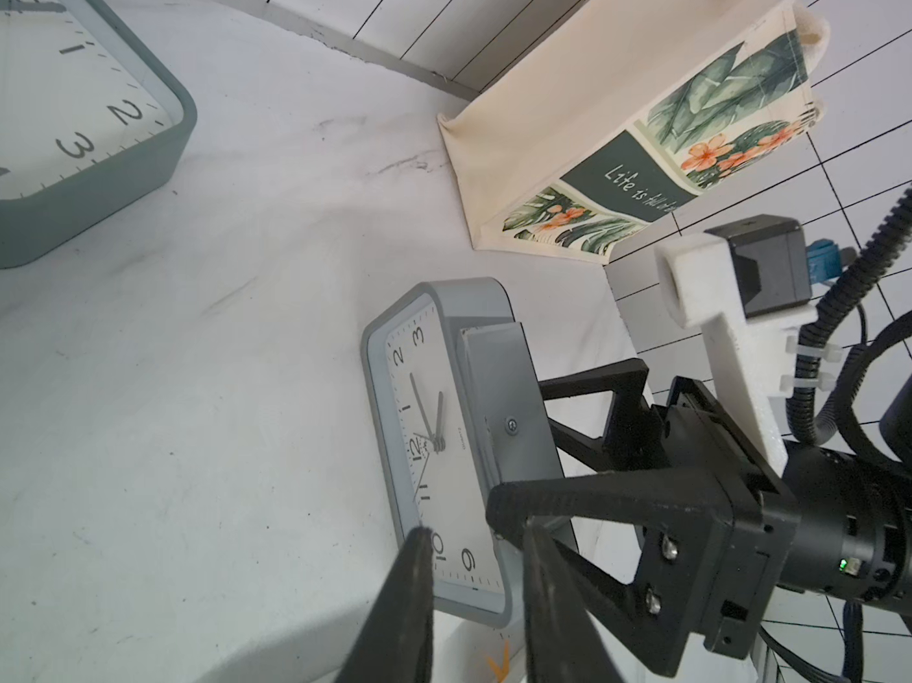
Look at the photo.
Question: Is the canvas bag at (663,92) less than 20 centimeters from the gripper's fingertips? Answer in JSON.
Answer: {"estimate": false}

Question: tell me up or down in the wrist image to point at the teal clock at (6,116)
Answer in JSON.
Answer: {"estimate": "up"}

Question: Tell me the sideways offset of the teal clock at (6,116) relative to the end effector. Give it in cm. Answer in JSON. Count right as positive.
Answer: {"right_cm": -16}

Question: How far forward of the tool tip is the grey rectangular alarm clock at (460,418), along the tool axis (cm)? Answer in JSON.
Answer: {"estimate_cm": 9}

